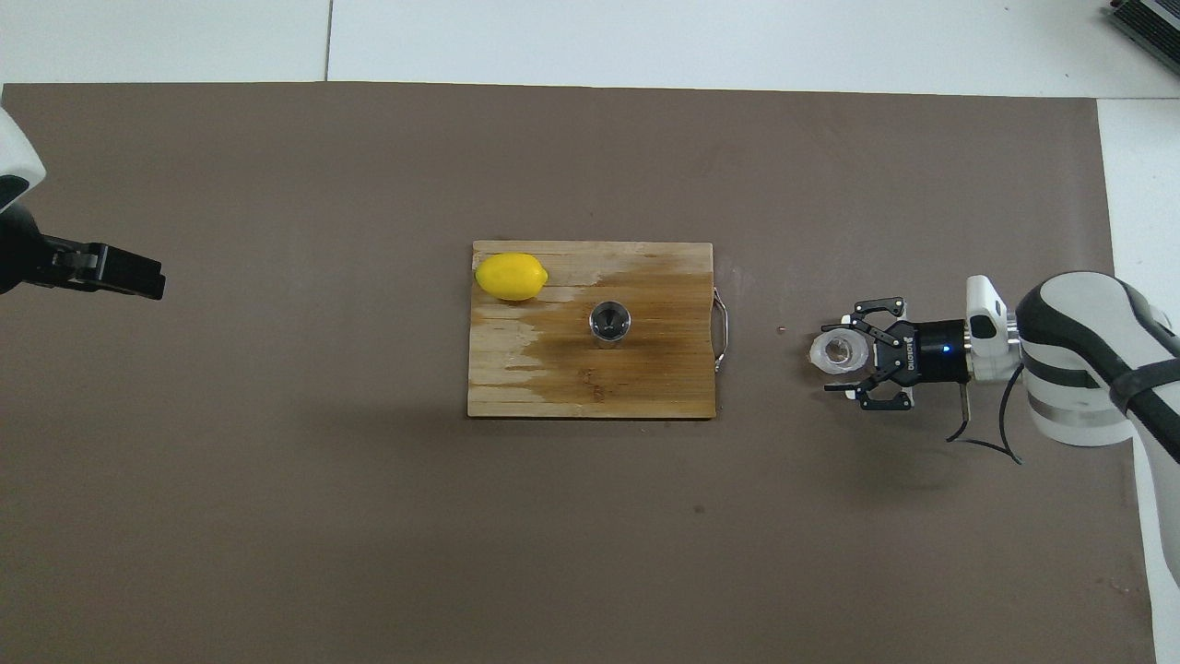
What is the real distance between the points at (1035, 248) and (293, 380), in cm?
105.3
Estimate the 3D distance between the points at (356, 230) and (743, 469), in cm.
63.3
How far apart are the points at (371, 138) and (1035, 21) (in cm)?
101.6
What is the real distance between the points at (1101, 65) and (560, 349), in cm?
91.9
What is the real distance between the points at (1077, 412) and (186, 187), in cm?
111.9
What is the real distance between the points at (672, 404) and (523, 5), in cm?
64.1
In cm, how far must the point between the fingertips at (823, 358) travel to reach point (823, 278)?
11.9
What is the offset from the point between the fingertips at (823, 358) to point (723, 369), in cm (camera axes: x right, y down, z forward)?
-13.2, 1.6, 2.1
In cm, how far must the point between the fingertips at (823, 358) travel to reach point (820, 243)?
16.9
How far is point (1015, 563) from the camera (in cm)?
85.0
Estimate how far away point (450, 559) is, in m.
0.839
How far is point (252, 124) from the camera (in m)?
0.926
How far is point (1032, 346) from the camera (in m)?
0.606
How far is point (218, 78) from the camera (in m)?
0.933
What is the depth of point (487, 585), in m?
0.830
